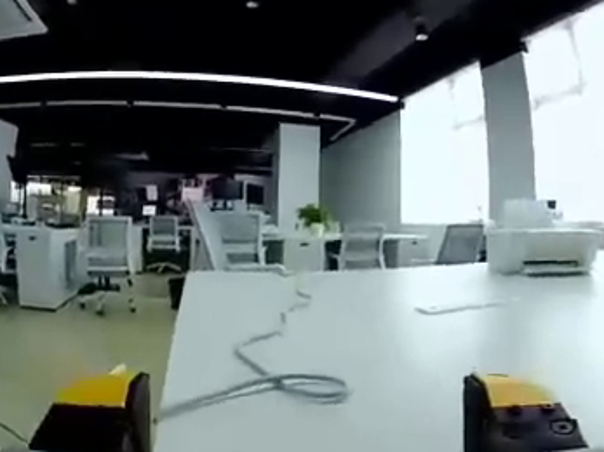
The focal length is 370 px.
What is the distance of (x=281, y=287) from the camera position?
938 millimetres

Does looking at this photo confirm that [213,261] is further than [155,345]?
No

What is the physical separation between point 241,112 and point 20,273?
4.075m

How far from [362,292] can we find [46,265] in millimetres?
3115

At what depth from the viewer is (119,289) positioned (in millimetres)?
3773

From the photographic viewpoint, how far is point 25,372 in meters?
1.531

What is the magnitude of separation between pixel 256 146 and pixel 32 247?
4514mm

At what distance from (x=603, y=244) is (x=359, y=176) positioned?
443.8 centimetres

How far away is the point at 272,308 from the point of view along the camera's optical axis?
0.716 metres

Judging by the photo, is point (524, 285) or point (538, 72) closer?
point (524, 285)

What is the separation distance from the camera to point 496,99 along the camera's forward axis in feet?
10.408

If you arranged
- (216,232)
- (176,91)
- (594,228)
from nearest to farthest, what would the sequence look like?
(216,232) < (594,228) < (176,91)

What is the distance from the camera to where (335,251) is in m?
3.719

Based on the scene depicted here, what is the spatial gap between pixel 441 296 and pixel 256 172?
5291 millimetres

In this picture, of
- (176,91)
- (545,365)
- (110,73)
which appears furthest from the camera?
(176,91)

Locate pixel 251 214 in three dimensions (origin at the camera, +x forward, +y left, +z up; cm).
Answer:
(323.7, 44.8, 10.0)

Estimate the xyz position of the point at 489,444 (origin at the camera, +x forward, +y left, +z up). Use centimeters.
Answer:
(6.8, -4.5, -5.3)

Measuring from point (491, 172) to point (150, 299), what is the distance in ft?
12.765

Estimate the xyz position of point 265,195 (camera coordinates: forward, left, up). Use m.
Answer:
(6.162, 0.617, 0.514)

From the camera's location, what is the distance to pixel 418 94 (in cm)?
458.5

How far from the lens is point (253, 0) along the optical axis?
8.129 ft

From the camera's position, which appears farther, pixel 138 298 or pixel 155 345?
pixel 138 298

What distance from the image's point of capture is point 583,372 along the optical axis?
307mm
